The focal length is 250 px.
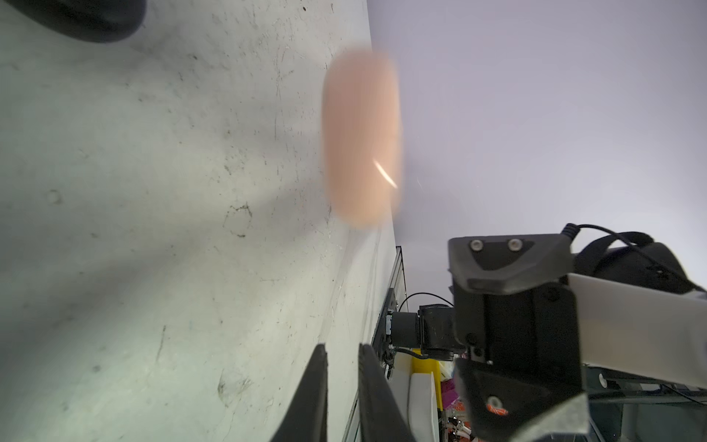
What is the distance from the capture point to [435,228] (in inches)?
29.76

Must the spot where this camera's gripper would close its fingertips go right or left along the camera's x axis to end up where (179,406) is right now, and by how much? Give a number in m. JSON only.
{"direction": "left", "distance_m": 0.080}

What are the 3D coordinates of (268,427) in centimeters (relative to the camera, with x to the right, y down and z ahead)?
(-5.5, 13.7, 17.3)

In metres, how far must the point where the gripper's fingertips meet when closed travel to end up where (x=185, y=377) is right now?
0.087

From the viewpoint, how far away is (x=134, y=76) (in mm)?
109

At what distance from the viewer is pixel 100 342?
0.092 metres

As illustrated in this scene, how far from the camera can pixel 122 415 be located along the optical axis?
0.097 m

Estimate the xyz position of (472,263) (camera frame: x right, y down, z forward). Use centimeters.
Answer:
(7.2, 2.4, 14.3)

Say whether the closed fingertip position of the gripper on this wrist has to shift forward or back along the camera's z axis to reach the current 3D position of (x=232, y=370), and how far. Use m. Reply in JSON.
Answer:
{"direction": "forward", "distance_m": 0.052}

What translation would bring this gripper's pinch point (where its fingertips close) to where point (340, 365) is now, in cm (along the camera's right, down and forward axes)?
(-0.8, 11.3, 19.9)

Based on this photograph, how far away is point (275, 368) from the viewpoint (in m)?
0.184

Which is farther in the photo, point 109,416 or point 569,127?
point 569,127

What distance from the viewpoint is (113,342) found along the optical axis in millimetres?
96

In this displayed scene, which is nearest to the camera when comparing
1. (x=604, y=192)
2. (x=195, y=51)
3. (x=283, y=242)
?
(x=195, y=51)

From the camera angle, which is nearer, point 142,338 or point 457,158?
point 142,338

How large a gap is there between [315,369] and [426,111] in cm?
71.4

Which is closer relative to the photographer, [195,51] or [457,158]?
[195,51]

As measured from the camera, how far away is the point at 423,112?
68.0cm

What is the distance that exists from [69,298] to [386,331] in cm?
47.9

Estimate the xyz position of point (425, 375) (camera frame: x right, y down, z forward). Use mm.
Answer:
(238, 450, 755)

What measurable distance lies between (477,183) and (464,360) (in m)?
0.612

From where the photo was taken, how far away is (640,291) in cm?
13.8

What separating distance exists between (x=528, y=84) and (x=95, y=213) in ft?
2.563

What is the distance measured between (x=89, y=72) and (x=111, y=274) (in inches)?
2.88

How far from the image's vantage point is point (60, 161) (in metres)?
0.085

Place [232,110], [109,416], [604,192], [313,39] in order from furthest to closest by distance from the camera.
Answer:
[604,192] → [313,39] → [232,110] → [109,416]

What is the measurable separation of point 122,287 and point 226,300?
55mm
